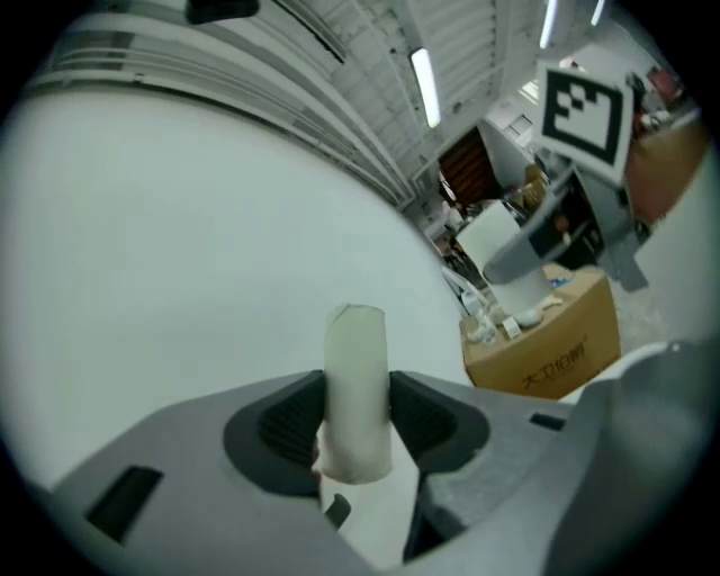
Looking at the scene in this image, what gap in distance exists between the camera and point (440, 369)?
584 millimetres

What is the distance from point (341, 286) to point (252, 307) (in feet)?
0.80

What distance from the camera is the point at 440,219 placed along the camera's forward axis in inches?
185.37

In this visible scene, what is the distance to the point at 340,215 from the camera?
2.501 ft

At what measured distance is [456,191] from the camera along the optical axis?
143.28 inches

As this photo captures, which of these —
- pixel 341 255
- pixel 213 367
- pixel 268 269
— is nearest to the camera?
pixel 213 367

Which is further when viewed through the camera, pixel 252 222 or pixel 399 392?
pixel 252 222

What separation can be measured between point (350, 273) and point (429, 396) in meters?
0.47

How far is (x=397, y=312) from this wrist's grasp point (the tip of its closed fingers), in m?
0.51

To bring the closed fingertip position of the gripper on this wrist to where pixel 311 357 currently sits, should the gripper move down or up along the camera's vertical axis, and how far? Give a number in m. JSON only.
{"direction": "down", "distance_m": 0.062}

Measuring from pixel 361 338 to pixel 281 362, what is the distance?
187mm

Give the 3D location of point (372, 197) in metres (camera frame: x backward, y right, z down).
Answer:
(-1.954, 0.160, -1.120)

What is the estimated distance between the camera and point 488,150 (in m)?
2.68

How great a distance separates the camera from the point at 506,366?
0.60 m

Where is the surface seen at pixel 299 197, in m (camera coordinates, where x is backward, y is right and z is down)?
(-0.580, -0.228, -0.343)

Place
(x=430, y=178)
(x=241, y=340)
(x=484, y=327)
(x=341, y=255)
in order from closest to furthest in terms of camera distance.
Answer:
(x=241, y=340) → (x=341, y=255) → (x=484, y=327) → (x=430, y=178)

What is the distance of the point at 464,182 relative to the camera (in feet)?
11.21

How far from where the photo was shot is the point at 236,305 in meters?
0.22

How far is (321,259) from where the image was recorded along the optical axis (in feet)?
1.50

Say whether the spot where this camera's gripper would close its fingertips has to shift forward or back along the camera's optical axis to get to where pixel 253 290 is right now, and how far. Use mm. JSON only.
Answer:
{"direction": "forward", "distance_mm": 147}

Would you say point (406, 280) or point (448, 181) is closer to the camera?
point (406, 280)

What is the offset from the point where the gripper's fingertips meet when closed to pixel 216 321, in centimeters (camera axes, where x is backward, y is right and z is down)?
(-7.6, -20.0, -0.8)

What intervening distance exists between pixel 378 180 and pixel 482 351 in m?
2.46

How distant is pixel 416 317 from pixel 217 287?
676 mm

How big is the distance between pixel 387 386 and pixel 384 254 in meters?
0.82

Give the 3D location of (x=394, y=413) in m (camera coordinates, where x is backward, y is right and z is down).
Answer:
(-0.091, 0.021, 0.079)

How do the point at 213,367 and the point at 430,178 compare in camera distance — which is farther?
the point at 430,178
